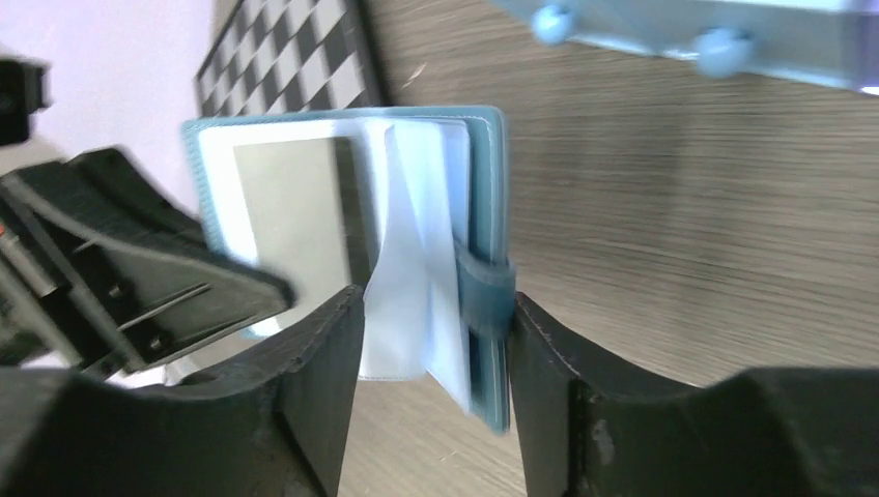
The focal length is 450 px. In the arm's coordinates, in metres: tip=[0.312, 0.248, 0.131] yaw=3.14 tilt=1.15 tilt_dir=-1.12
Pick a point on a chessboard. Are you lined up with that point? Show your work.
Chessboard: at (291, 62)
Going straight down, the gripper lands at: (433, 300)
Gap right in the image ≈ -0.264 m
Gap up in the image ≈ 0.207 m
Image right, in the arm's axes = (cos(yaw), sin(yaw)) = (cos(3.14), sin(3.14)) = (-1.000, 0.002)
Image up, in the arm's axes = (-sin(yaw), cos(yaw)) = (-0.002, -1.000)
Move = gap right × image right + gap up × image up = -0.264 × (-1.000, 0.002) + 0.207 × (-0.002, -1.000) = (0.264, -0.208) m
Goal = tip + move = (0.312, 0.248) + (0.264, -0.208) = (0.576, 0.040) m
Distance to move = √(0.264² + (-0.208)²) = 0.336 m
Lined up (within 0.02 m)? 0.336 ≥ 0.02, so no
